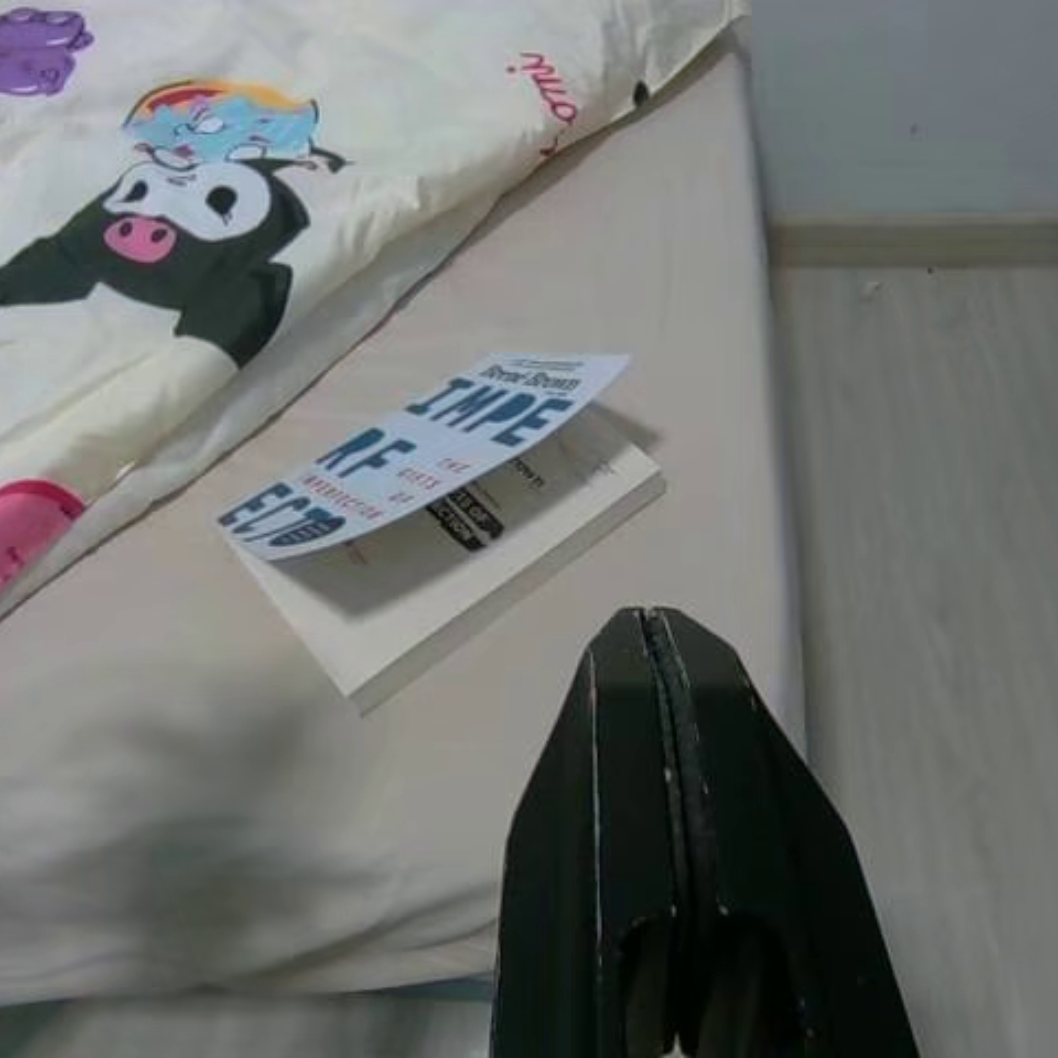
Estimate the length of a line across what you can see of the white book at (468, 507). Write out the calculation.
Real span ≈ 20.0 cm
Edge pixels: (298, 633), (598, 412)
Span in pixels = √((598 − 298)² + (633 − 412)²) = 373 px
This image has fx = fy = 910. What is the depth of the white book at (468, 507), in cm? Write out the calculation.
Distance = focal length × real span ÷ span in pixels = 910 × 20.0 ÷ 373 = 48.8 cm
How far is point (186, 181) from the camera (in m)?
0.578
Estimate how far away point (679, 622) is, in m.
0.099
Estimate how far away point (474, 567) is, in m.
0.458
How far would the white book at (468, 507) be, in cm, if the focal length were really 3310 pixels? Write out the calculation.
Distance = focal length × real span ÷ span in pixels = 3310 × 20.0 ÷ 373 = 177.5 cm
